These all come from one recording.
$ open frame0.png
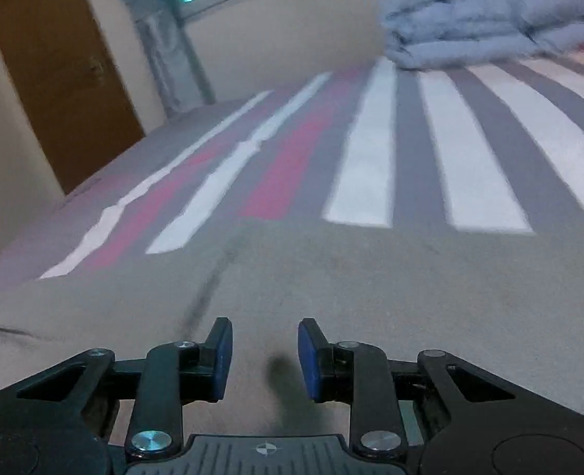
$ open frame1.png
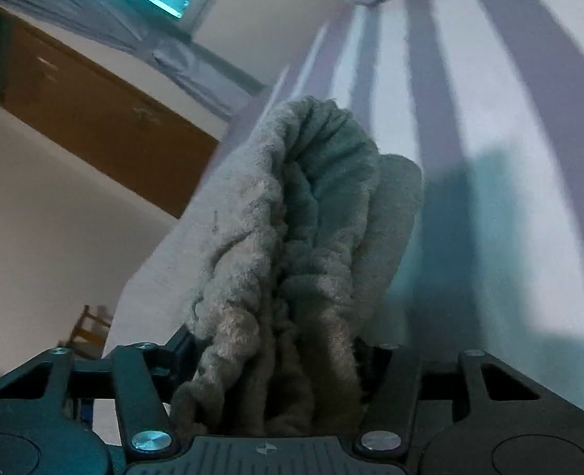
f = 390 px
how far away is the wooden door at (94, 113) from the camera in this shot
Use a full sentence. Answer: The wooden door at (94, 113) lies at roughly 75.9 inches from the camera.
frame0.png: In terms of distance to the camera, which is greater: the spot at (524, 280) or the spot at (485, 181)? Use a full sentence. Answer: Between the spot at (485, 181) and the spot at (524, 280), the one that lies farther from the camera is the spot at (485, 181).
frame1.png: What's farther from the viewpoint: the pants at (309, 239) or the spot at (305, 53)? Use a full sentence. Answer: Given the pants at (309, 239) and the spot at (305, 53), the farther one from the lens is the spot at (305, 53).
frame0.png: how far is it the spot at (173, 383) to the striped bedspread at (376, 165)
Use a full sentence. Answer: The direct distance between the spot at (173, 383) and the striped bedspread at (376, 165) works out to 11.8 inches.
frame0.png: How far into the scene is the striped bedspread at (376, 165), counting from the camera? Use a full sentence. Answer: Relative to the camera, the striped bedspread at (376, 165) sits at a depth of 13.4 inches.
